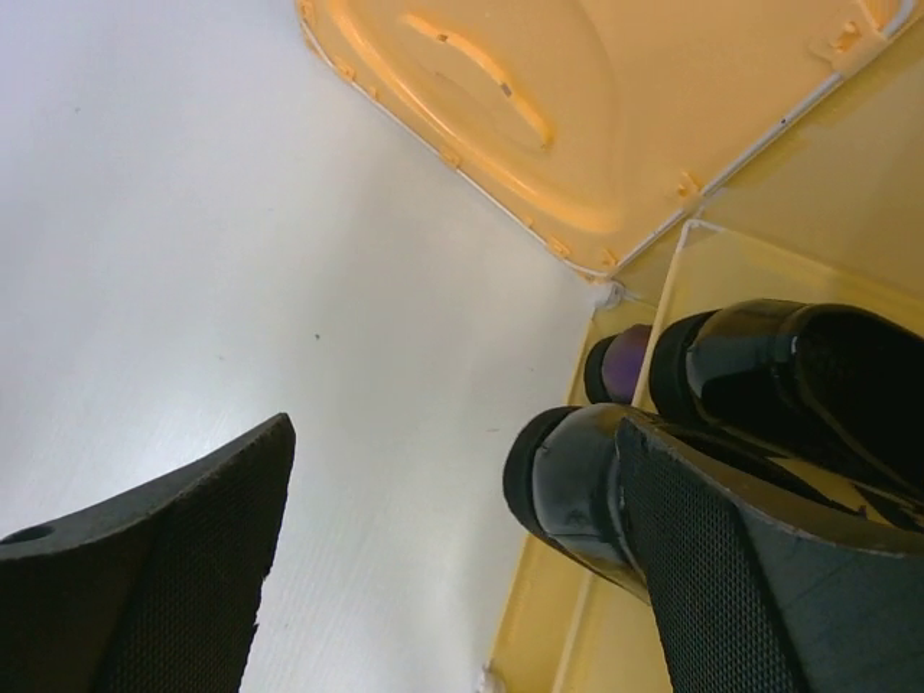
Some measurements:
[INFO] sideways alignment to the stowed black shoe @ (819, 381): 15 cm to the right
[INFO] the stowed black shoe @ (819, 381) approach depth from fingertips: 6 cm
